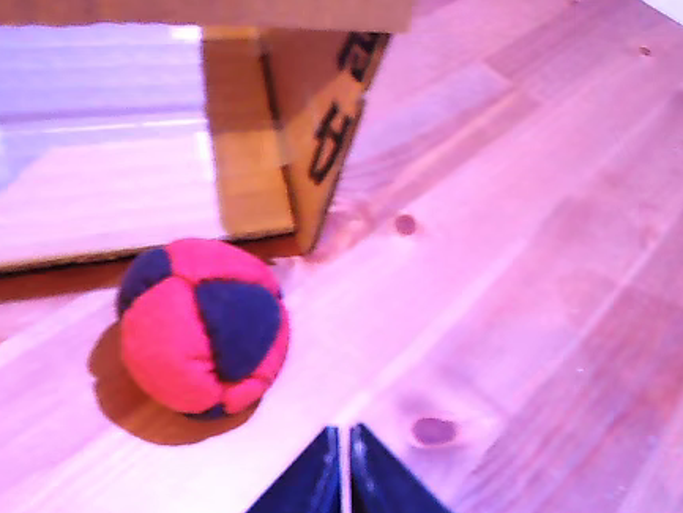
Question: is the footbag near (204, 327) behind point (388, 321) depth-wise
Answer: No.

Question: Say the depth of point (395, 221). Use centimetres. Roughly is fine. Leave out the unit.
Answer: 32

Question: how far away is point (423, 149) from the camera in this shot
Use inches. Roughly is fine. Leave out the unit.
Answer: 14

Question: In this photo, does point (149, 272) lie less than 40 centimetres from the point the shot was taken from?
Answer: Yes.

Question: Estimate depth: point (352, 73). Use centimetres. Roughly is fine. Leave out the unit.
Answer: 24

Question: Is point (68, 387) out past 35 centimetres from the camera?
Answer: No.

